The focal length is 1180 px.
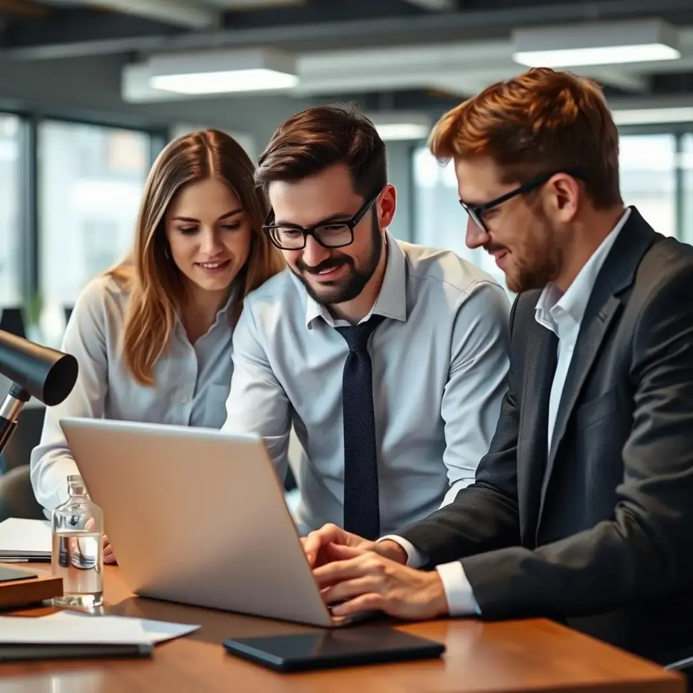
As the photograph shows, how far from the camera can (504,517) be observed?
6.50ft

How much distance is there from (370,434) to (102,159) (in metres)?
7.83

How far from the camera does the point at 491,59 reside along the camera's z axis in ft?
27.3

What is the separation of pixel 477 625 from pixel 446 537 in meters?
0.29

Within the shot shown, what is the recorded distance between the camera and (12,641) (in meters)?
1.48

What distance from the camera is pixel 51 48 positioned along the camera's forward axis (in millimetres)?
7836

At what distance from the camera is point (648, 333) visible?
172 centimetres

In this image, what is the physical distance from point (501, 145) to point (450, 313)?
63 centimetres

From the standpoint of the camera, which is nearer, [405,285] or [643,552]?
[643,552]

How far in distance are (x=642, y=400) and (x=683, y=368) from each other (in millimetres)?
75

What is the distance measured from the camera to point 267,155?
231cm

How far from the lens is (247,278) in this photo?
274cm

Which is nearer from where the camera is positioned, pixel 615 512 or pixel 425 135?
pixel 615 512

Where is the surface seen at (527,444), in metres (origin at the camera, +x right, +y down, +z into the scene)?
(0.29, 0.16, 1.92)

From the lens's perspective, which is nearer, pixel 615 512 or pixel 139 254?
pixel 615 512

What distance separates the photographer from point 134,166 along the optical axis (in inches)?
398

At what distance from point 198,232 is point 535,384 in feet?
3.25

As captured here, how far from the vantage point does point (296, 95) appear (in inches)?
463

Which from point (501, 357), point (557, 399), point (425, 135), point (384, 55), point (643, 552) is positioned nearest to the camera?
point (643, 552)

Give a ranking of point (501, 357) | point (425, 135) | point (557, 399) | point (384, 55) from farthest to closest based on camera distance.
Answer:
point (425, 135) → point (384, 55) → point (501, 357) → point (557, 399)

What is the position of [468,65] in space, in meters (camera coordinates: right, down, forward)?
(0.88, -2.02, 8.50)

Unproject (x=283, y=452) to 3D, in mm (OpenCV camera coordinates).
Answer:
(-136, 232, 2574)

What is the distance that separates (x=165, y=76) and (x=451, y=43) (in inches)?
79.7
